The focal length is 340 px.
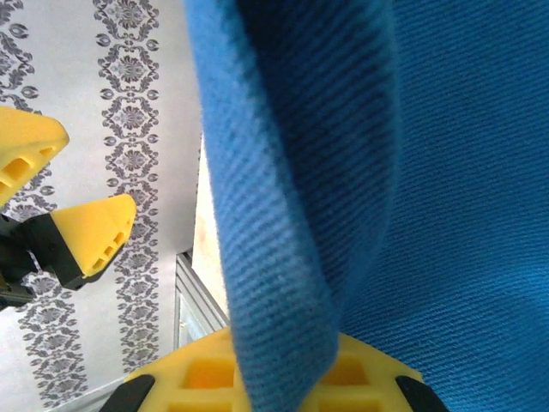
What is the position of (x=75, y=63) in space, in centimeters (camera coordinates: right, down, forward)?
(-22.1, -16.2, 37.1)

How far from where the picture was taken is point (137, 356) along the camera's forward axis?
66.4 cm

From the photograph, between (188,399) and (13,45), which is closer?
(188,399)

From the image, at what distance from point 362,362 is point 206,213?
41.7cm

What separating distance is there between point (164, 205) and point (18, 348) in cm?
30.8

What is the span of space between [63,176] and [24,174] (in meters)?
0.306

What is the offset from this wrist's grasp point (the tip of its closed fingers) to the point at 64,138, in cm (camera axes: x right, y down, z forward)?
(-10.4, -7.0, 7.2)

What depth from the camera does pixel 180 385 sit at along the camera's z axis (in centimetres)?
6.0

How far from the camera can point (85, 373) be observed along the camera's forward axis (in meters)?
0.609

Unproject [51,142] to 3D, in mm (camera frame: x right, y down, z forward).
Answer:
(-106, -32, 159)

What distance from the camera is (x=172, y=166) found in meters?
0.502

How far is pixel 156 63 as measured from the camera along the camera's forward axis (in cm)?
41.7

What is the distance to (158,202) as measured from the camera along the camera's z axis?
51.8 centimetres

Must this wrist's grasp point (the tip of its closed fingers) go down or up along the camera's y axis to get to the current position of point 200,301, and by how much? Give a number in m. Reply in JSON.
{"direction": "down", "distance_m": 0.109}

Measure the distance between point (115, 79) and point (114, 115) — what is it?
0.044m

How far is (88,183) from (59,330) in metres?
0.263

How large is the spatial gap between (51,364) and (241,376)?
25.73 inches

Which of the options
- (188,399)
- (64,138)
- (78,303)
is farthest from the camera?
(78,303)

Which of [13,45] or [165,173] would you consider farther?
[165,173]

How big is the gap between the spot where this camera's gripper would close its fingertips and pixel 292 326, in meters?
0.041

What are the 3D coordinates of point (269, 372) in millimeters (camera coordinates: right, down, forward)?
(-1, 28, 57)

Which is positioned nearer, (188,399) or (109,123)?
(188,399)

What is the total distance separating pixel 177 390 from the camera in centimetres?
5.9

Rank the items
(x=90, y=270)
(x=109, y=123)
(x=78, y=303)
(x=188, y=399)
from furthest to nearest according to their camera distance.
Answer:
(x=78, y=303)
(x=109, y=123)
(x=90, y=270)
(x=188, y=399)

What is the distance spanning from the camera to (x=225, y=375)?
0.232ft

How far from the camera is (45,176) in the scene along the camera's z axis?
409mm

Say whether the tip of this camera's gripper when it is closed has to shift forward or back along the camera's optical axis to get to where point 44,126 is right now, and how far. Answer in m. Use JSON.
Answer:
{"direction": "forward", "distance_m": 0.067}
